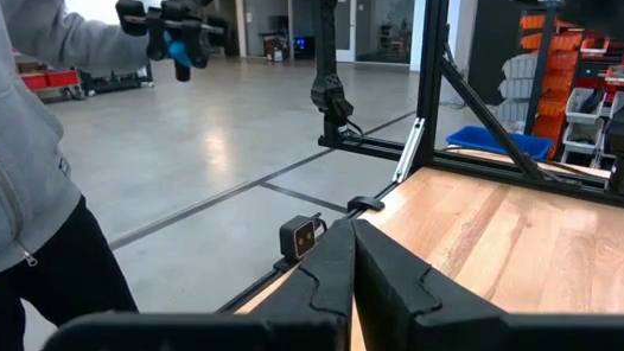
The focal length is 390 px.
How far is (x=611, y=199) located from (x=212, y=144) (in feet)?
11.29

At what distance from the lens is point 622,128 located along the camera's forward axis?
61.9 centimetres

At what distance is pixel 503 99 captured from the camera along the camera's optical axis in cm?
273.5

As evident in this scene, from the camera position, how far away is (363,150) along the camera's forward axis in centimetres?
93.8

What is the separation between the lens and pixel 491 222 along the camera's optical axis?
61.4cm

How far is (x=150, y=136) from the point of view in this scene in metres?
3.99

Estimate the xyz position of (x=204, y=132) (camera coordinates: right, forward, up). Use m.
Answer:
(-1.164, 4.132, 0.469)

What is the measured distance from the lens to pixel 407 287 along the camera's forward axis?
0.07m

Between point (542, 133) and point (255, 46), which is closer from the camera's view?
point (542, 133)

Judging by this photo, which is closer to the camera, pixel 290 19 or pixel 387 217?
pixel 387 217

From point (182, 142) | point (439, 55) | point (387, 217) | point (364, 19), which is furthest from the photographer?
point (364, 19)

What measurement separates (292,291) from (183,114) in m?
5.11

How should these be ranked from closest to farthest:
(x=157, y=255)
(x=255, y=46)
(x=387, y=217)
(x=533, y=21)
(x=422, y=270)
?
(x=422, y=270)
(x=387, y=217)
(x=157, y=255)
(x=533, y=21)
(x=255, y=46)

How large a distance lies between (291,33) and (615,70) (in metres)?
4.60

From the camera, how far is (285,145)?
3.67m

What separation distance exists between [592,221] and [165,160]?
324.6cm

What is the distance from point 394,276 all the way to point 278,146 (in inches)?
141.34

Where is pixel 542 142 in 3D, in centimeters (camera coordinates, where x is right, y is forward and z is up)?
(139.5, 229.8, 19.7)

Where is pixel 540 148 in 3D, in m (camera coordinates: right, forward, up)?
(1.370, 2.282, 0.160)

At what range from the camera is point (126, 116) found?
480.7 centimetres

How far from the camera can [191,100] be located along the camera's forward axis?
531.2 cm

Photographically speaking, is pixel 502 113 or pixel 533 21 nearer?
pixel 533 21

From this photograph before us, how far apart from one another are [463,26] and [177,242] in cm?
431.3
